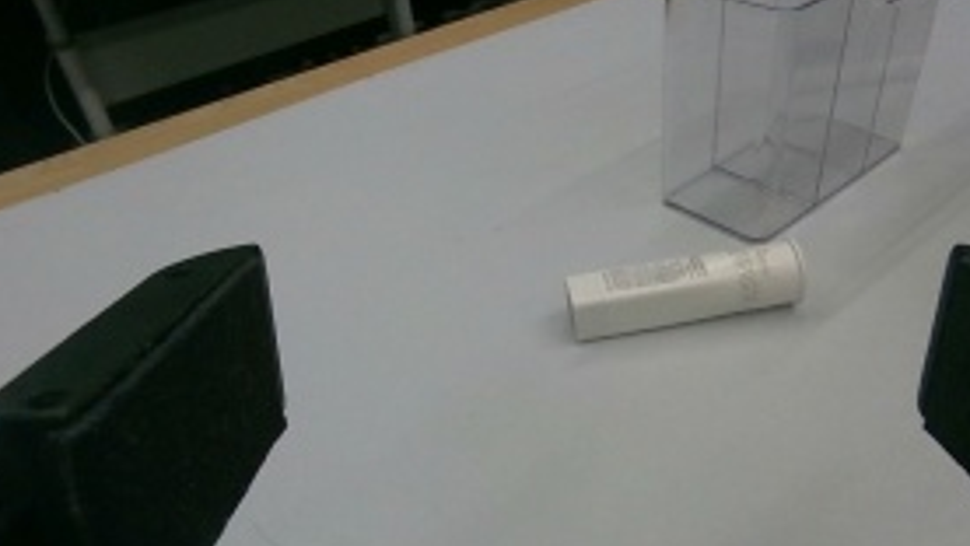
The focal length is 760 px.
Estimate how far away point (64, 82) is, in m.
1.585
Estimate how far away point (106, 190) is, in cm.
41.9
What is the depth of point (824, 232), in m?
0.339
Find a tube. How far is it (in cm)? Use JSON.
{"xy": [688, 285], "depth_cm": 28.3}
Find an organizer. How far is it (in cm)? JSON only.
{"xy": [800, 68], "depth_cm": 28.8}
